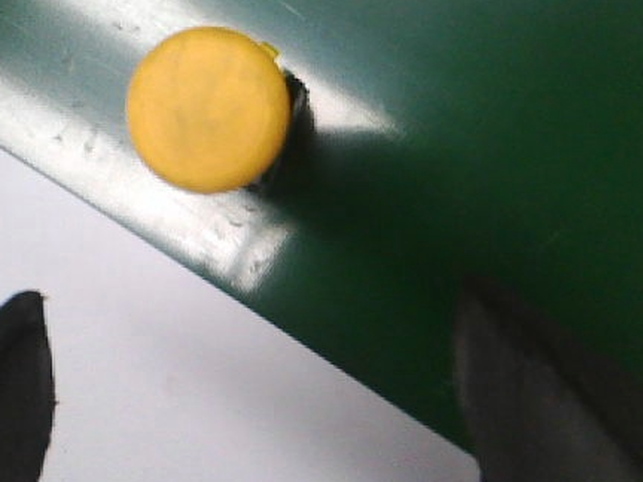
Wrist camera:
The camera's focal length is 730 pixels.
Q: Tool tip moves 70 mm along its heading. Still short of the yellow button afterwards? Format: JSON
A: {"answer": false}
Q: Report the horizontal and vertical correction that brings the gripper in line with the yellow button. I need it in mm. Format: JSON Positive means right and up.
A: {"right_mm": -11, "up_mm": 25}
